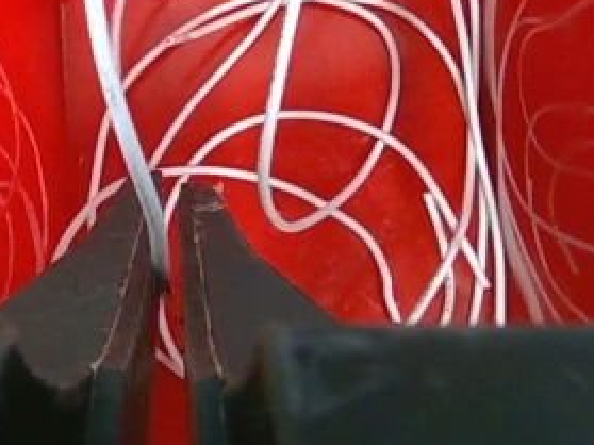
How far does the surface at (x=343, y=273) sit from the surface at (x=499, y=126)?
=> 4.8 cm
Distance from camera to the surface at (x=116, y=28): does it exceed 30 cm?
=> Nope
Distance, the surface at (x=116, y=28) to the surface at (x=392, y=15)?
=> 6.6 cm
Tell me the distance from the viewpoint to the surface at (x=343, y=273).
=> 19.6 cm
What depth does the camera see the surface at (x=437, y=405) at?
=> 3.4 cm
